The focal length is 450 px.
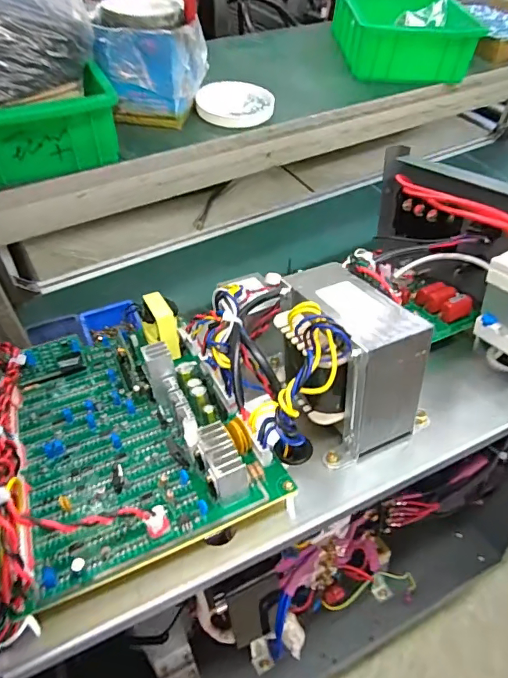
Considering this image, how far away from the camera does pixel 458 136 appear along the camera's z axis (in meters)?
1.466

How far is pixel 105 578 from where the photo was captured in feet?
0.857

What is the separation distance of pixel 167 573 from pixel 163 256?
80.2 cm

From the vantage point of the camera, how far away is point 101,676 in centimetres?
45.0

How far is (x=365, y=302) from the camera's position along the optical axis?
327mm

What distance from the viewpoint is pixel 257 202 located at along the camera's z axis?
120.2cm

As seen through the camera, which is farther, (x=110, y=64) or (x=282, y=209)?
(x=282, y=209)

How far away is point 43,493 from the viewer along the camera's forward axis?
0.308 meters

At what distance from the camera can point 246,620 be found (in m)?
0.414

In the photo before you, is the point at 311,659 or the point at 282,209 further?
the point at 282,209

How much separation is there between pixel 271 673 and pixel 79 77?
65.3 cm

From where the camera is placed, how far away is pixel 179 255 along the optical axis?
101.8 cm

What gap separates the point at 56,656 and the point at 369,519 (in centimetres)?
27.3

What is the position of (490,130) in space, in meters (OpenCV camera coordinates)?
(0.769, -0.678, 1.477)

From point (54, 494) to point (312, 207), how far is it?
0.998 metres

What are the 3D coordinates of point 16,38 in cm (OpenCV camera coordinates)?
(-21.4, -27.1, 40.9)

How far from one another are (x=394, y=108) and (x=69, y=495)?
0.650m

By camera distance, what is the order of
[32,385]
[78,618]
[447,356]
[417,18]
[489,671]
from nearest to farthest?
[78,618]
[32,385]
[447,356]
[489,671]
[417,18]

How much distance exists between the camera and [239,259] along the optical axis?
1.086 meters

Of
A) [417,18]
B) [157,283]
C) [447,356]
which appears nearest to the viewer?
[447,356]

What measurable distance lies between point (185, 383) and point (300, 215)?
87.9 cm

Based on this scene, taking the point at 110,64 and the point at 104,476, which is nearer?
the point at 104,476

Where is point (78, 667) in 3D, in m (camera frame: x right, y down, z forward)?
(-0.172, 0.322, 0.445)
